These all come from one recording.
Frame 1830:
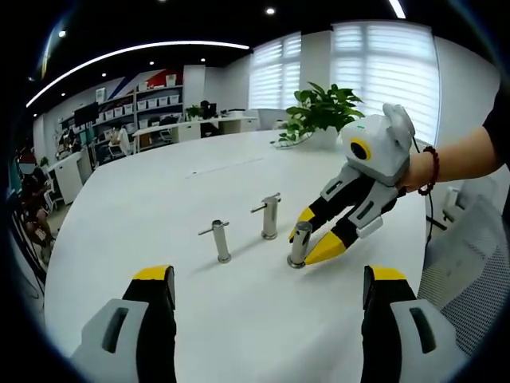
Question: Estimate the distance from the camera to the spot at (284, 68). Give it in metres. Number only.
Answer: 2.87

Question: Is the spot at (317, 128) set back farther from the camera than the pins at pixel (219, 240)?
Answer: yes

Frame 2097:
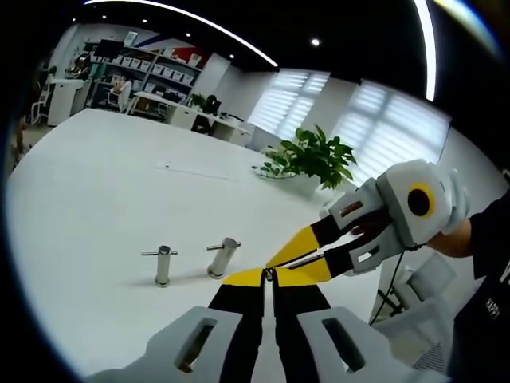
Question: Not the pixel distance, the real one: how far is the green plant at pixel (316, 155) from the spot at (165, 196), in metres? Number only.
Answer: 0.66

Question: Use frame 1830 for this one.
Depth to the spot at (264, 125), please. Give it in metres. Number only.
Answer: 1.68

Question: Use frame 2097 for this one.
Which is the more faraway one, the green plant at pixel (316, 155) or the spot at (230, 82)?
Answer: spot at (230, 82)

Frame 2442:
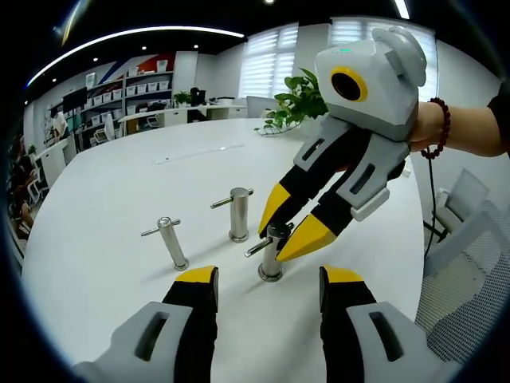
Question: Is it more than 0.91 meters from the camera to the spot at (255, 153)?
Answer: no

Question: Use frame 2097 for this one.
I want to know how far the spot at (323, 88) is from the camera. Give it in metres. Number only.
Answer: 2.73

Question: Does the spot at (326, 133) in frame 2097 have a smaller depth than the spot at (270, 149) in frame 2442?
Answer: no

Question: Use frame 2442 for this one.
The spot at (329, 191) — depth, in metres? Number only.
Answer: 0.12

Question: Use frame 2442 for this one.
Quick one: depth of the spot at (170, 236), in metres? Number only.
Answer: 0.13

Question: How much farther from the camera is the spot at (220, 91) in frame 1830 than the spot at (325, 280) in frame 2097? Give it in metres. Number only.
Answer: 4.67

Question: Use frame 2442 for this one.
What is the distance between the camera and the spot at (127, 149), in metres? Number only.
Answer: 0.47

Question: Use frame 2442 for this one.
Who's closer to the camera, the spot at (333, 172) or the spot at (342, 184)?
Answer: spot at (342, 184)

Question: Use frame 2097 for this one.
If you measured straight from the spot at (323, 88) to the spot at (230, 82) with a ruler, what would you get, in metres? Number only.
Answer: 3.38

